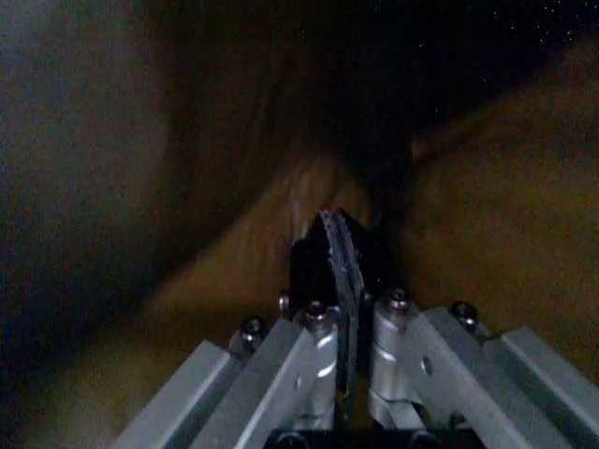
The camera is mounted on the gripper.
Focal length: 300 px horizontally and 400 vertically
Could you estimate how far the point at 446,382 is from the camera?

Approx. 6.9 cm

Could you estimate how far the point at 325,310 is from the camera?

Approx. 8.9 cm

Could you estimate how far the point at 224,363 is from the camera?

Approx. 7.5 cm

Could you estimate how far the point at 328,229 is from the camera?

Approx. 12.6 cm

Could you estimate how far the point at 216,367 is from the camera?

Approx. 7.3 cm

Could you estimate how far the point at 368,296 is from the camera?

Approx. 9.3 cm

distance from camera to the point at 411,373?

Approx. 8.3 cm

I want to know how far the point at 446,382 is from the point at 216,367.

Approx. 5.4 cm

